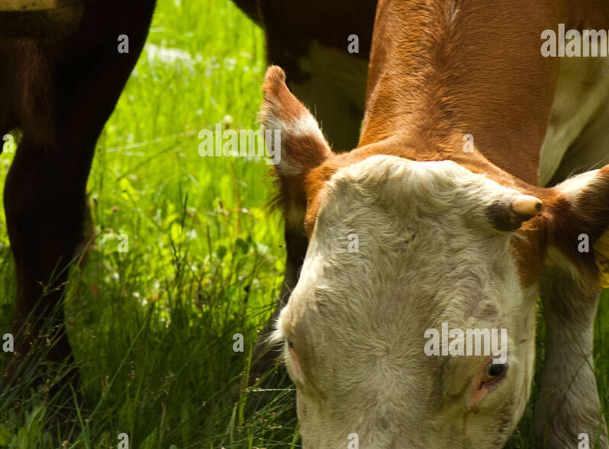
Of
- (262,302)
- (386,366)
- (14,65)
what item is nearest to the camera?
(386,366)

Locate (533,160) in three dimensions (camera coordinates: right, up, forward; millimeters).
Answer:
(600, 168, 3828)

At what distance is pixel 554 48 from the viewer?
402 centimetres

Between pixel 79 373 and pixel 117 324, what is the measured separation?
14.7 inches

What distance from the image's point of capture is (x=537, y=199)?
3440 millimetres

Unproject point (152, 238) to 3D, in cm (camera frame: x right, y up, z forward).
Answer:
(-64, -6, 604)

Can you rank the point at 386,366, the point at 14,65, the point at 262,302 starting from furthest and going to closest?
1. the point at 262,302
2. the point at 14,65
3. the point at 386,366

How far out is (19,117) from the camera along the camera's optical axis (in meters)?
4.69

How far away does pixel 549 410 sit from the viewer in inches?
186

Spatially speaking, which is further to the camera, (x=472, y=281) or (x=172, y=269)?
(x=172, y=269)

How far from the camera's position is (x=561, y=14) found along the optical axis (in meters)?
4.15

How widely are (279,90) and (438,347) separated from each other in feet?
2.94

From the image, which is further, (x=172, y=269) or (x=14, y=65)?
(x=172, y=269)

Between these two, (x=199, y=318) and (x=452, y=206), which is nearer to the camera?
(x=452, y=206)

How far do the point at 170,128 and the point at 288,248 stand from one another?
1.84m

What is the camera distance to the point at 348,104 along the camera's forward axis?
5.57 metres

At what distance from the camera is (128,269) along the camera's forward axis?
228 inches

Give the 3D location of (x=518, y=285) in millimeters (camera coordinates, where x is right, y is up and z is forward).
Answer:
(523, -149, 3590)

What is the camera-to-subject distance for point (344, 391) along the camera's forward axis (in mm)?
3416

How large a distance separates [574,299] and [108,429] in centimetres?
155

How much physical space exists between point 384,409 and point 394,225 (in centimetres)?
43

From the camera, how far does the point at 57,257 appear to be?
4817 millimetres

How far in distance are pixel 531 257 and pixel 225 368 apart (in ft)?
5.04
